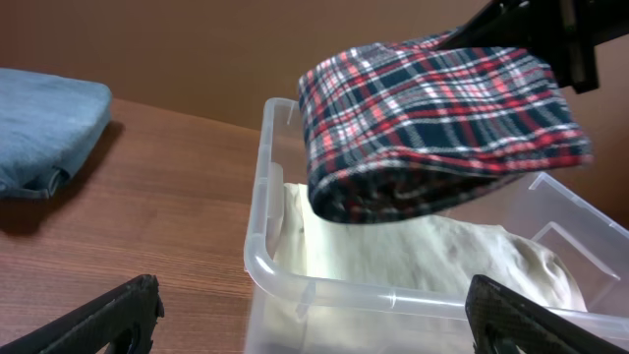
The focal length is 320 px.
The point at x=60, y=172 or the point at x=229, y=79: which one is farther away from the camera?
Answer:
point at x=229, y=79
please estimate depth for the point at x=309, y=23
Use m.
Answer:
0.511
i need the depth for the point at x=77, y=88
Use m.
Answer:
0.417
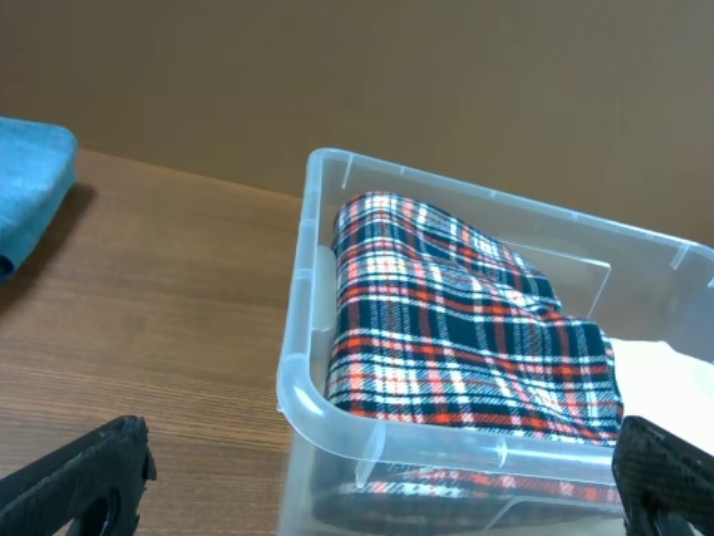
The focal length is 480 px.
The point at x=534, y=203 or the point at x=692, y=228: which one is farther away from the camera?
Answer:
point at x=692, y=228
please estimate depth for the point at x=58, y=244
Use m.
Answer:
0.414
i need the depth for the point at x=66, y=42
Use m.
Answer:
0.509
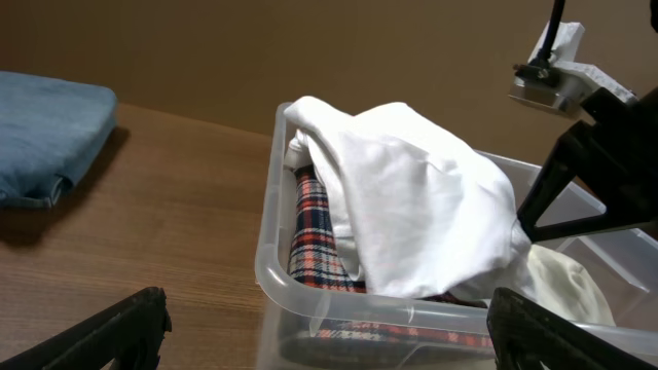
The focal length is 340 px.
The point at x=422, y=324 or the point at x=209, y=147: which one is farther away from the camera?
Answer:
point at x=209, y=147
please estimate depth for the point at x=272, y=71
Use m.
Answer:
0.548
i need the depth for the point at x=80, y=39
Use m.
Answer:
0.500
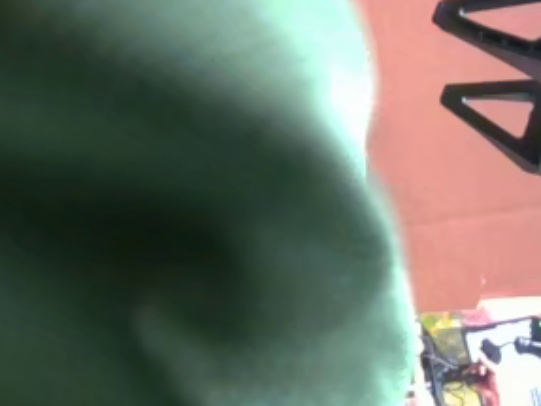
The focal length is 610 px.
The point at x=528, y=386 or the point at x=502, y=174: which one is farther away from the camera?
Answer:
point at x=528, y=386
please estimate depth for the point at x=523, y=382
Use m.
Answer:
1.878
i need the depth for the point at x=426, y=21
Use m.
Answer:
0.734
